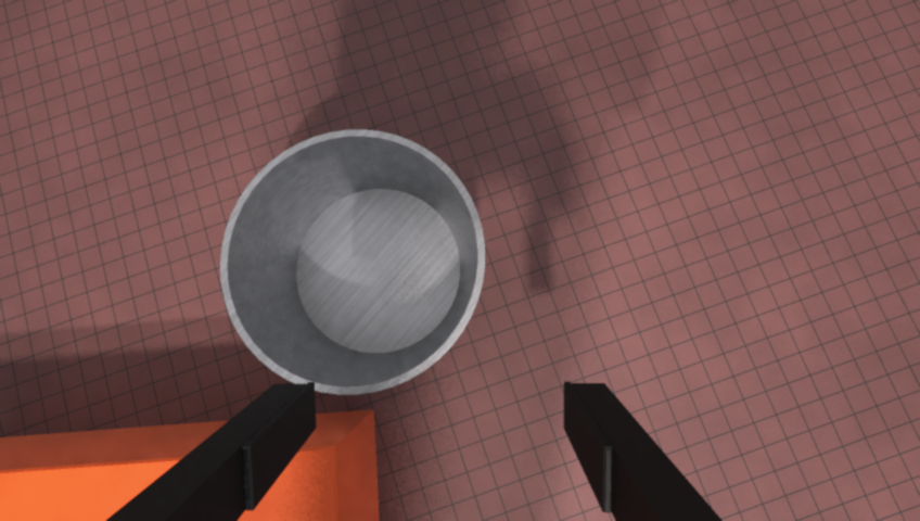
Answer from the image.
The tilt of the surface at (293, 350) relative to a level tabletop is 80°.
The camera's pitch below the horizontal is 82°.
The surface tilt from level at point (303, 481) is 0°.
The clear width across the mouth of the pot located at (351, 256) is 96 millimeters.
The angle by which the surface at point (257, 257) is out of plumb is 11°.
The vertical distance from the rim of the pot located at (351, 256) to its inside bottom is 42 millimeters.
